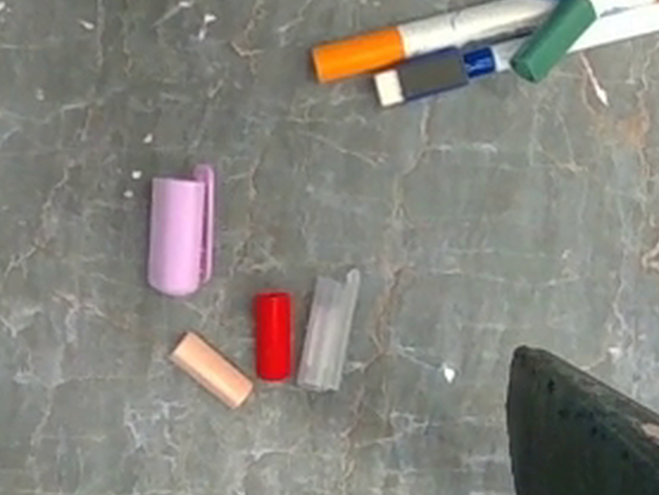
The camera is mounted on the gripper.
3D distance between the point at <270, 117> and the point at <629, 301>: 14 centimetres
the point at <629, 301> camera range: 37 centimetres
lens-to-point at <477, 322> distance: 37 centimetres
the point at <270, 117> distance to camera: 36 centimetres
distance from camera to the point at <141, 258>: 37 centimetres
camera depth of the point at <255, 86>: 36 centimetres
